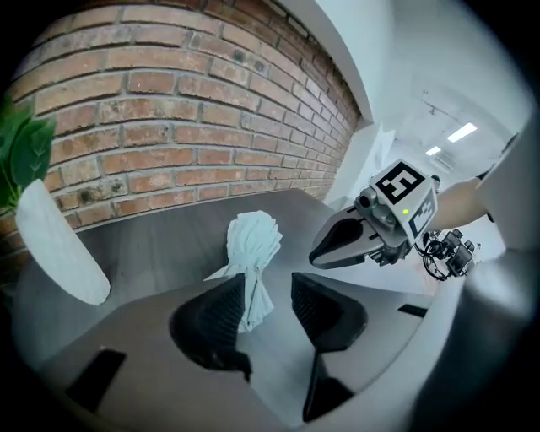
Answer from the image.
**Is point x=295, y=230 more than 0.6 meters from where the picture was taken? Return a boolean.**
false

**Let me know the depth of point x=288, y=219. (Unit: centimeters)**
44.8 centimeters

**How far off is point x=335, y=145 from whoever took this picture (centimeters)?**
79.5 centimeters

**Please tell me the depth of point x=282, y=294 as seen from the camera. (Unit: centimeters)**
22.3 centimeters

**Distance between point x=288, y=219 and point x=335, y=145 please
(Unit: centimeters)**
74.1 centimeters

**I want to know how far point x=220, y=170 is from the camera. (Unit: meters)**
0.382 meters

